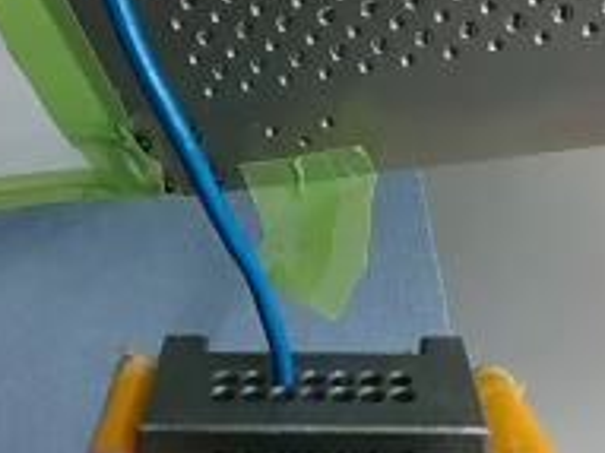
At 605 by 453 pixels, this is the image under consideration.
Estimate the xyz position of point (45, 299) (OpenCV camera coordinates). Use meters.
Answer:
(-0.186, 0.053, 0.691)

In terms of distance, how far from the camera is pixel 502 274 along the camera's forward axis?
680 millimetres

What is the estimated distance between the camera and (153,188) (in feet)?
1.74

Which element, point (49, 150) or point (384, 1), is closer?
point (384, 1)

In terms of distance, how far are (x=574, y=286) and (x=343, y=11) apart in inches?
13.06

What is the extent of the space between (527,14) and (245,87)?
139mm

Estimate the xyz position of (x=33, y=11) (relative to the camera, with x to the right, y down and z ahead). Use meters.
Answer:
(-0.128, -0.102, 0.457)

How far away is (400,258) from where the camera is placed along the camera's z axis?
670mm

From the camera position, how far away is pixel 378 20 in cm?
43.1

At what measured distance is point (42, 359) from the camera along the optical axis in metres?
0.71

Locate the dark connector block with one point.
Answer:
(308, 416)

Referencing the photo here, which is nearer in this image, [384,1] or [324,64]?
[384,1]

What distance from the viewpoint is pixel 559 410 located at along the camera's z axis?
0.71 meters

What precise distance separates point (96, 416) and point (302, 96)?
36.2 cm

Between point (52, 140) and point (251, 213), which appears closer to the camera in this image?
point (52, 140)

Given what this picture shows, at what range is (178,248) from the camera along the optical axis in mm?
672

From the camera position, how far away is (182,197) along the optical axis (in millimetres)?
659

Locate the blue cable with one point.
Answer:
(163, 112)

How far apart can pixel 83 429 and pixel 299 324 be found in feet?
0.62
